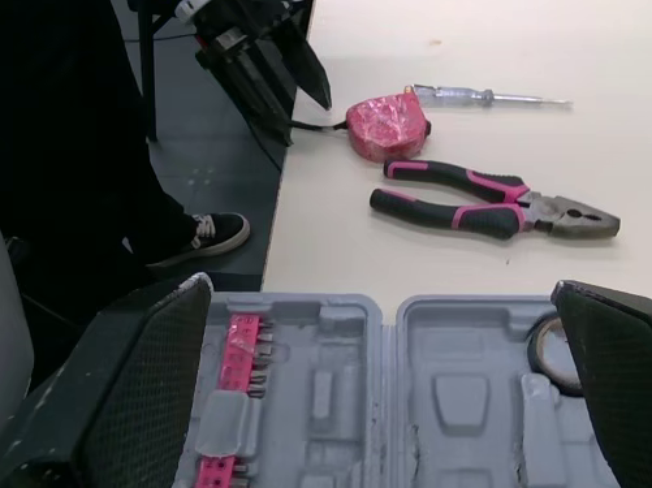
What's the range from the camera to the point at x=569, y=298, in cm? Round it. 9 centimeters
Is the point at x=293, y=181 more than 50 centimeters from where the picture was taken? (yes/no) no
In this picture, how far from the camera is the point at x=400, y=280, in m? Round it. 0.30 meters
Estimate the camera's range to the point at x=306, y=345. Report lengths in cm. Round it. 27 centimeters
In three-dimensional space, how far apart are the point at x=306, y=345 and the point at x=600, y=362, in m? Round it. 0.20 meters
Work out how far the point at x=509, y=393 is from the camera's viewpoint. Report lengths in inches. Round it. 10 inches
